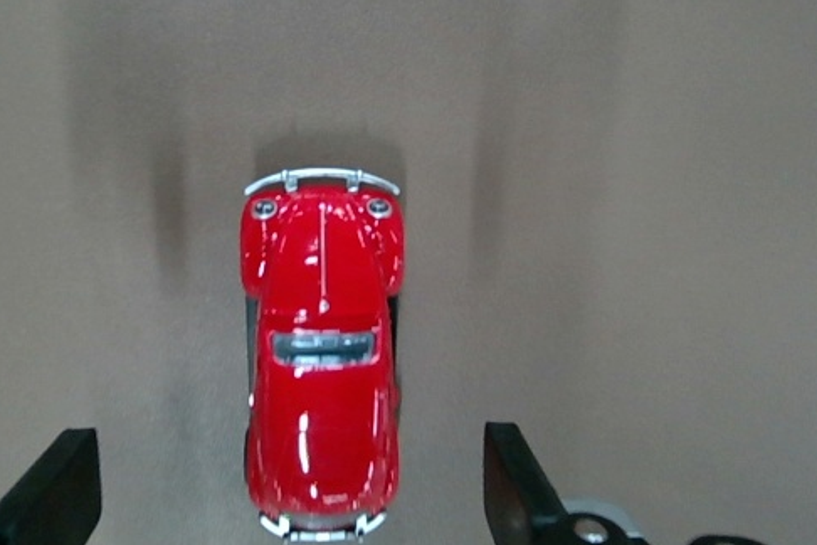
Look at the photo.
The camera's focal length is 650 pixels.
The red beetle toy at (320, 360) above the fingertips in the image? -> yes
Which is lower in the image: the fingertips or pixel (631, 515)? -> pixel (631, 515)
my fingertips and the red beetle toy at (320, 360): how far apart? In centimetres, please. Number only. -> 2.1
